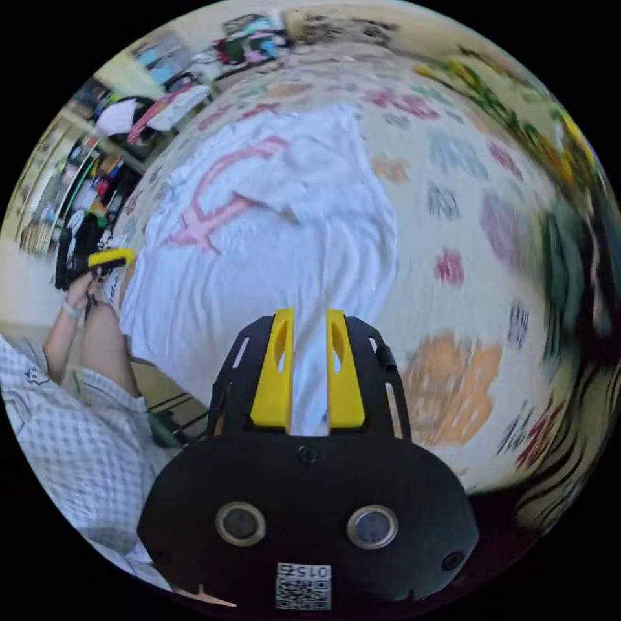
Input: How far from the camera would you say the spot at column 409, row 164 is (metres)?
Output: 0.254 metres
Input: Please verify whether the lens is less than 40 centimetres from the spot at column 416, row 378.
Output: yes
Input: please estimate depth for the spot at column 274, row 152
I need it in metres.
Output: 0.318 metres
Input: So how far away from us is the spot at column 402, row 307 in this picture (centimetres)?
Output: 24.5 centimetres
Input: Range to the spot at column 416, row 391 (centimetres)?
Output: 22.9 centimetres
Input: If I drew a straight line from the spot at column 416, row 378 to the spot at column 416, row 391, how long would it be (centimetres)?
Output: 2.0 centimetres
